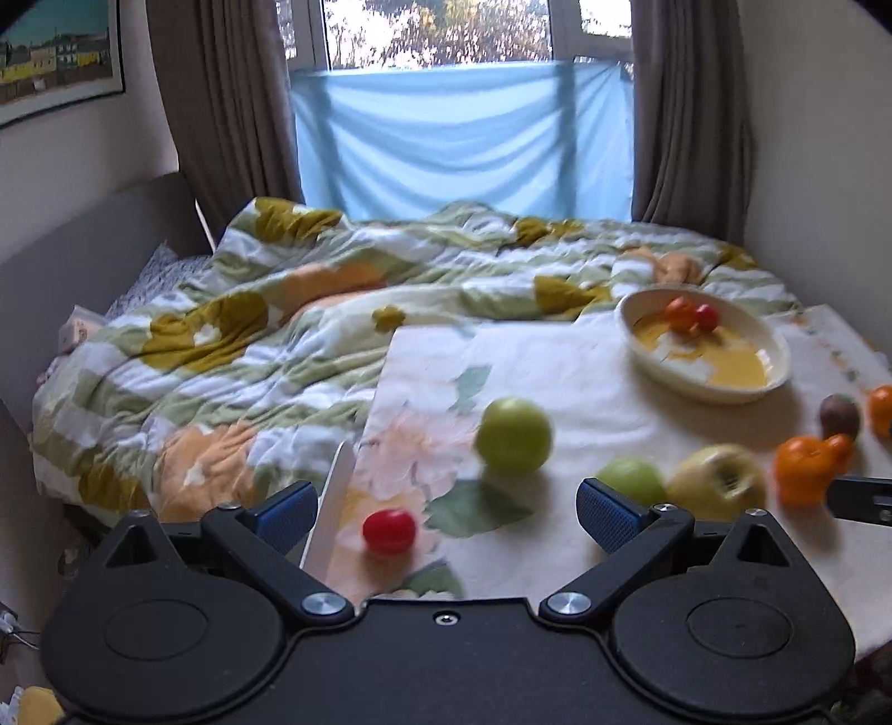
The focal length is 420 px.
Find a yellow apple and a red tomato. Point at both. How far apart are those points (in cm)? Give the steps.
Yellow apple: pixel (717, 478), depth ≈ 19.8 cm
Red tomato: pixel (389, 531), depth ≈ 23.6 cm
Gap across the image ≈ 19.2 cm
Depth gap = 23.6 - 19.8 = 3.8 cm
Straight-line distance = √(gap across the image² + depth gap²) = √(19.2² + 3.8²) = 19.6 cm
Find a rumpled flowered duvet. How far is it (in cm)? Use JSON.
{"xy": [251, 313], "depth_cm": 85.5}
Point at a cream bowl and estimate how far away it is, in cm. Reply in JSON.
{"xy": [775, 346], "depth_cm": 33.3}
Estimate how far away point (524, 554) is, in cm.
23.7
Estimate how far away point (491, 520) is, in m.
0.26
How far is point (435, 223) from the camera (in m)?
1.22
